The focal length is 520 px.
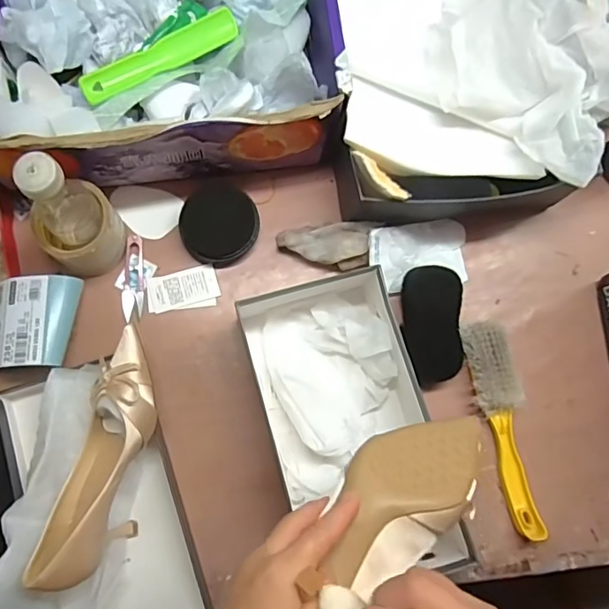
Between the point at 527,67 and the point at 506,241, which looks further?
the point at 506,241

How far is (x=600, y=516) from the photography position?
599 millimetres

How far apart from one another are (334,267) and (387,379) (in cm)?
14.6

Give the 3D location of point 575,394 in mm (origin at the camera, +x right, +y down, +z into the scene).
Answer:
(305, 103, 634)

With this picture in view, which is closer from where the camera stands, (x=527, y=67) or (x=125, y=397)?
(x=125, y=397)

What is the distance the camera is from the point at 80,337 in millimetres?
572

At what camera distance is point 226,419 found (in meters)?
0.583

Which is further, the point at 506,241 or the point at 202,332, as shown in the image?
the point at 506,241

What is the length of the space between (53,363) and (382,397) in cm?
36.4

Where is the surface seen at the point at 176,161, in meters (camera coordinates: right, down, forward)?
(-0.146, -0.161, 0.573)

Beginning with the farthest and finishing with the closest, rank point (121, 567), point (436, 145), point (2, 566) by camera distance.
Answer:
point (436, 145)
point (121, 567)
point (2, 566)

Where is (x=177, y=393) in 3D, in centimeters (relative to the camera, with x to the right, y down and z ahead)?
(-14.8, 10.3, 58.5)

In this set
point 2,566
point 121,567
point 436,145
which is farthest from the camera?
point 436,145

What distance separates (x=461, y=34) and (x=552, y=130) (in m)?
0.134

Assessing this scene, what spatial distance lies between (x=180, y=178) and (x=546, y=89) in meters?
0.416

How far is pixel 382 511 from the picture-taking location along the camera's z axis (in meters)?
0.367

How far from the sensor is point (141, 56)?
0.577 meters

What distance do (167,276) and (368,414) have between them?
283mm

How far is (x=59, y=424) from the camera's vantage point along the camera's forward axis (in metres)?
0.522

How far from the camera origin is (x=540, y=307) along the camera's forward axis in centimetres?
64.7

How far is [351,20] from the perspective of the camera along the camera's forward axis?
0.646 m

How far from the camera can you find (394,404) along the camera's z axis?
598mm

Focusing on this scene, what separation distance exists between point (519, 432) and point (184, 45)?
1.892 feet
